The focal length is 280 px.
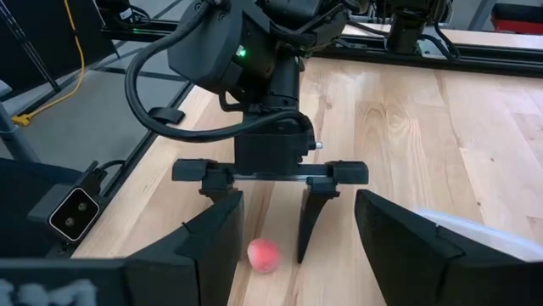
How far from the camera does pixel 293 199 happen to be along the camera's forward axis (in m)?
0.319

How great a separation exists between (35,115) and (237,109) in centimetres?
211.5

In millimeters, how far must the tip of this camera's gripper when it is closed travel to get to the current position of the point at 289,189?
220

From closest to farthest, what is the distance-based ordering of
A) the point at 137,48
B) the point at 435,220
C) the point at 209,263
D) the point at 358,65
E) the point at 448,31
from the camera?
the point at 209,263, the point at 435,220, the point at 358,65, the point at 448,31, the point at 137,48

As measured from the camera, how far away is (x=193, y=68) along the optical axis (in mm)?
192

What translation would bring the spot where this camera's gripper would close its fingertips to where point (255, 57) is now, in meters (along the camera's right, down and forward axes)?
(-0.023, -0.091, 0.097)

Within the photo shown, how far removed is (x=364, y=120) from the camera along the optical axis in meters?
0.412

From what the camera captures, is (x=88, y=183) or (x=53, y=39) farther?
(x=53, y=39)

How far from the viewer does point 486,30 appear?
2080mm

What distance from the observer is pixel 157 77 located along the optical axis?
2033 mm

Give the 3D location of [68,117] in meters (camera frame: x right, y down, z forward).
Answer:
(-1.290, -0.230, 1.720)

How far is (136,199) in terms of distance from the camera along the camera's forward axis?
32.1 cm

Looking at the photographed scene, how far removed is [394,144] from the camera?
37.7 cm

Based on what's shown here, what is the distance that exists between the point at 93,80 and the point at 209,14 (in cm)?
228.1

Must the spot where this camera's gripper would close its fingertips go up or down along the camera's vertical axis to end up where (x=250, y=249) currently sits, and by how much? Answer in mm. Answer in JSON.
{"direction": "down", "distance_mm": 70}

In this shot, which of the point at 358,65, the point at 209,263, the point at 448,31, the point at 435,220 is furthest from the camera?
the point at 448,31

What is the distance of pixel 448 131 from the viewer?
393 mm

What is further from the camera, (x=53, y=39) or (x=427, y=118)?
(x=53, y=39)

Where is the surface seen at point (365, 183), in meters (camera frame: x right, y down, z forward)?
(0.083, 0.026, 0.245)

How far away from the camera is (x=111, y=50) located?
7.433 feet

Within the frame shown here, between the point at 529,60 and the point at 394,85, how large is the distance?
0.260m

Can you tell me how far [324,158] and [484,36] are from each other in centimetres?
50.7

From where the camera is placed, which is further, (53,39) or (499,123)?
(53,39)

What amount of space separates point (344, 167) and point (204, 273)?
198 mm

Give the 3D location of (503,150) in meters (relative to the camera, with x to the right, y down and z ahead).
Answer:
(0.311, -0.006, 0.367)

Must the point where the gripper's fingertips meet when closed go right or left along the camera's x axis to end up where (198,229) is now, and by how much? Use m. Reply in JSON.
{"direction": "left", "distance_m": 0.030}

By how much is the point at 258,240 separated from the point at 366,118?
25.9 cm
